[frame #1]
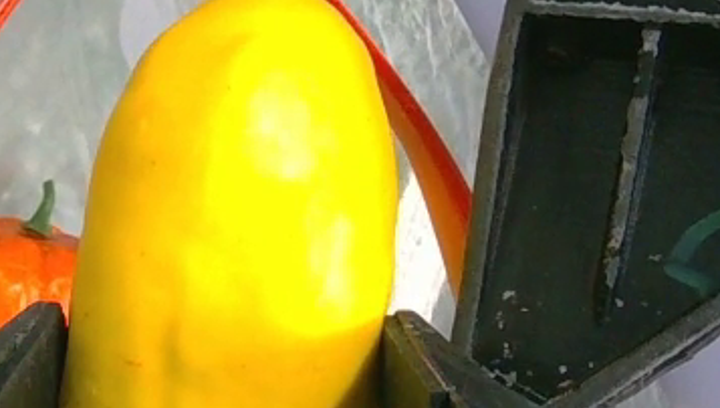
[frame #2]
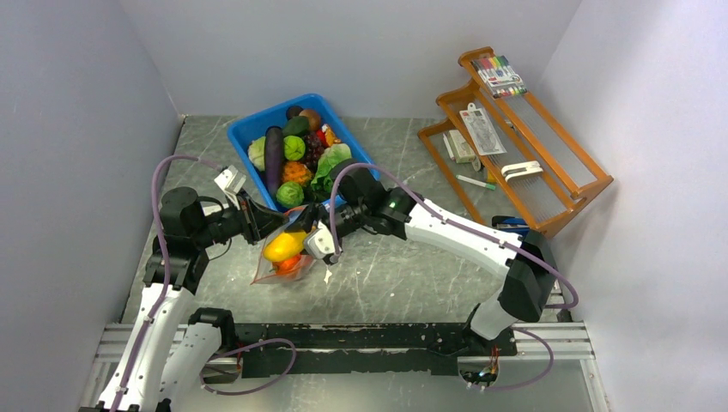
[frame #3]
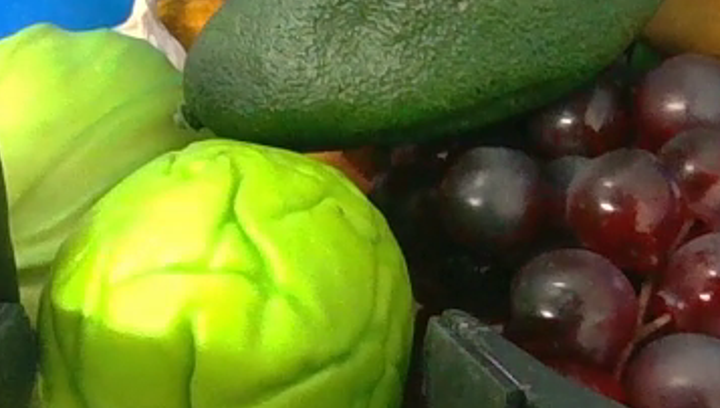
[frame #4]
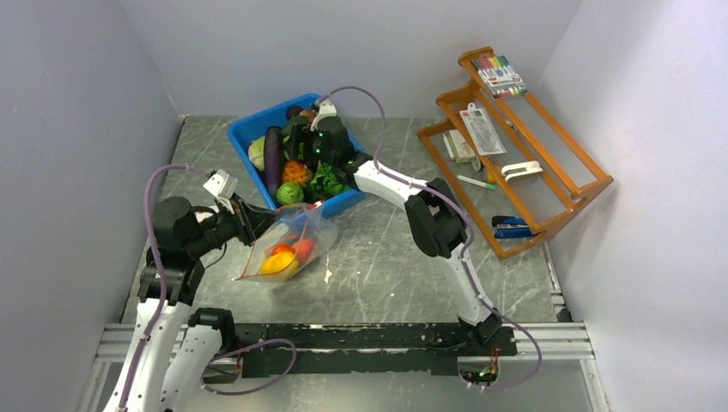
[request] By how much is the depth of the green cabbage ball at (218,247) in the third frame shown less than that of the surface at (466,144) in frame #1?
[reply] 487 millimetres
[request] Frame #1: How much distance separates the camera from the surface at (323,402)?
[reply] 128 millimetres
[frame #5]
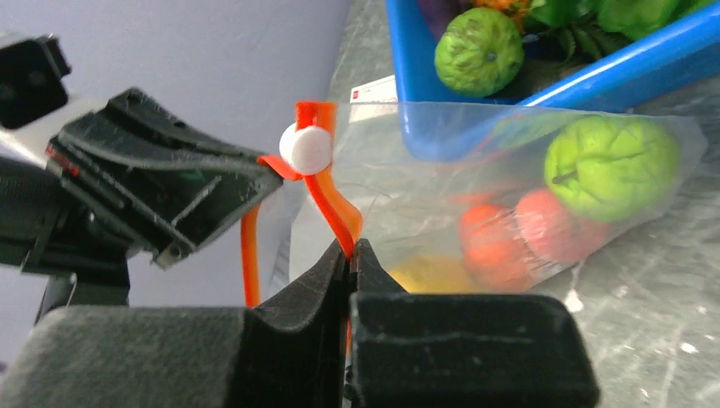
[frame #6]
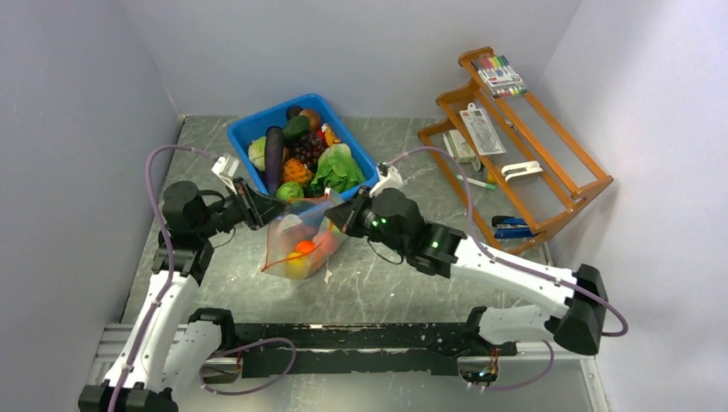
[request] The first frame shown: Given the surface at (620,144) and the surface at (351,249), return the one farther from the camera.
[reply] the surface at (620,144)
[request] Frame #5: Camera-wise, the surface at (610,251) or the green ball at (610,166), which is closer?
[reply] the green ball at (610,166)
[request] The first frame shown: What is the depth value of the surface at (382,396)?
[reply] 144 millimetres
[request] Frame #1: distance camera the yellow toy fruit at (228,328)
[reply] 122 millimetres
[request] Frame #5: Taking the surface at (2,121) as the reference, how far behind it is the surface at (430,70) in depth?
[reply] 165 millimetres
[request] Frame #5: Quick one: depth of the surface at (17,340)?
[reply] 535 millimetres
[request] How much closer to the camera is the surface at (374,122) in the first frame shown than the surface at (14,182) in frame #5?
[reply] 100 millimetres
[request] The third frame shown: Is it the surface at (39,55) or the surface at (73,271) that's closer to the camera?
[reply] the surface at (73,271)
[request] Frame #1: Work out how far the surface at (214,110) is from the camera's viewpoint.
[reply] 126 millimetres
